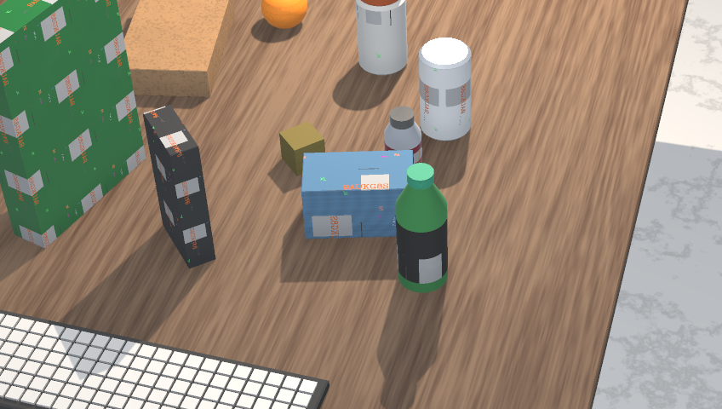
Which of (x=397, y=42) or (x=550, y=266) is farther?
(x=397, y=42)

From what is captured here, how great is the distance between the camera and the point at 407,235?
1665 millimetres

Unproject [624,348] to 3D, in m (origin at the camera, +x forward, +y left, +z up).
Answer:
(2.449, -0.435, -0.237)

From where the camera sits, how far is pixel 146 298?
5.680 feet

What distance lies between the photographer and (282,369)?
5.378 feet

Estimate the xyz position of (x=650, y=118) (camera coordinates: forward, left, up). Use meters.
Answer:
(1.937, -0.378, 0.112)

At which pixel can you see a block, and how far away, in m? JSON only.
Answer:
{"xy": [300, 145], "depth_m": 1.862}

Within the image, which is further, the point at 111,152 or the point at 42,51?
the point at 111,152

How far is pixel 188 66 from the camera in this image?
1994 millimetres

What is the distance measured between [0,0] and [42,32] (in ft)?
1.940

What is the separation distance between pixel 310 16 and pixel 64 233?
533 millimetres

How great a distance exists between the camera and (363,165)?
1774 mm

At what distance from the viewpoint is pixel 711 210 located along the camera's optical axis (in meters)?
2.688

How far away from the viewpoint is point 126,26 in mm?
2149

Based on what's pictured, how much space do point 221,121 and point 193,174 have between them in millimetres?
304

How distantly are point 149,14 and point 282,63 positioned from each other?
0.665 feet

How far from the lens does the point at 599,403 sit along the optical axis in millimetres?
2363

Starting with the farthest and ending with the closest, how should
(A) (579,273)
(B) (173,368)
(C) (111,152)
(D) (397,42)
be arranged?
(D) (397,42)
(C) (111,152)
(A) (579,273)
(B) (173,368)
